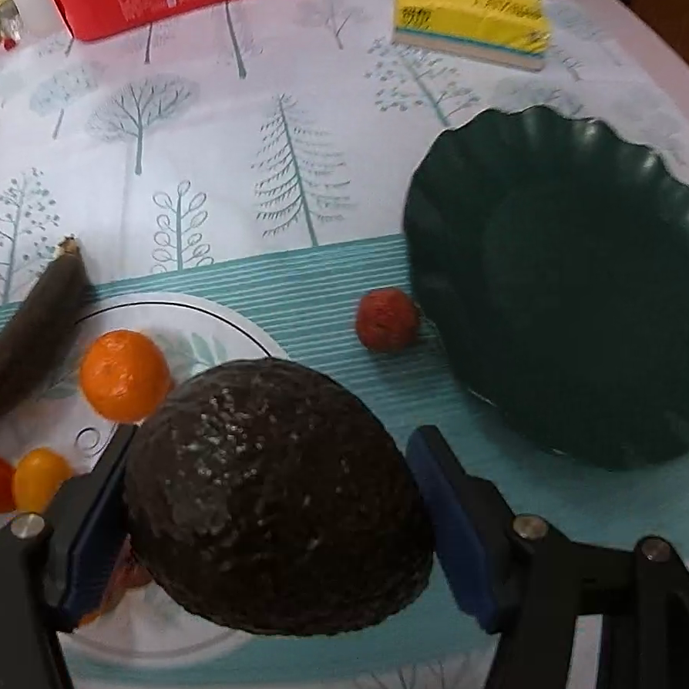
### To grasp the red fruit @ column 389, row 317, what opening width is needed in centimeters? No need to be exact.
3 centimeters

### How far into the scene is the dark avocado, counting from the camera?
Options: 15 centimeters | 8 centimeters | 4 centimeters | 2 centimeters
8 centimeters

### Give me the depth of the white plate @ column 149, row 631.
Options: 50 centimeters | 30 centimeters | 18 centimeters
18 centimeters

